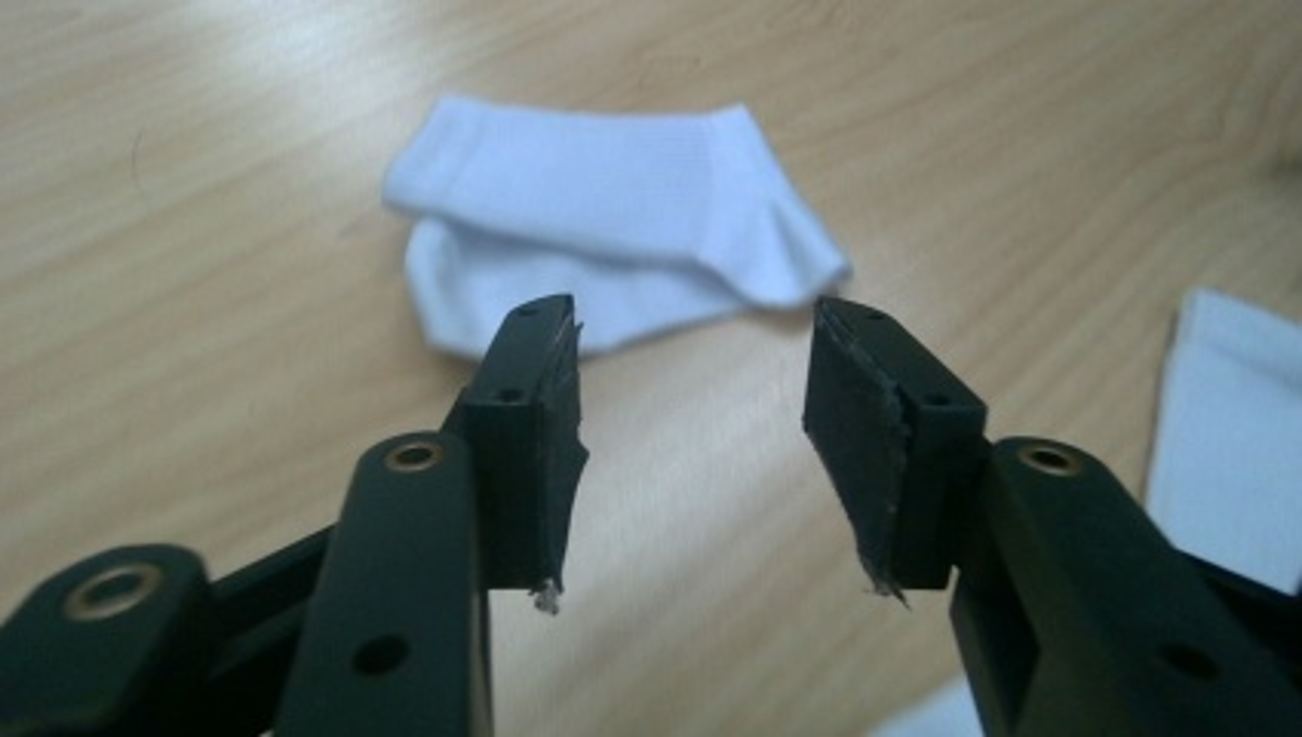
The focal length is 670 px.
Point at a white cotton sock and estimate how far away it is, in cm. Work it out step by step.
Position in the image: (634, 191)
Endpoints: (410, 146), (815, 218)
Size in pixels = √((815 − 410)² + (218 − 146)²) = 411 px
True size ≈ 13.5 cm
Depth = focal length × true size ÷ size in pixels = 670 × 13.5 ÷ 411 = 22.0 cm
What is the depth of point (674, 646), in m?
0.167
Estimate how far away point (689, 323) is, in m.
0.212
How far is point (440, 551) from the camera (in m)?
0.062
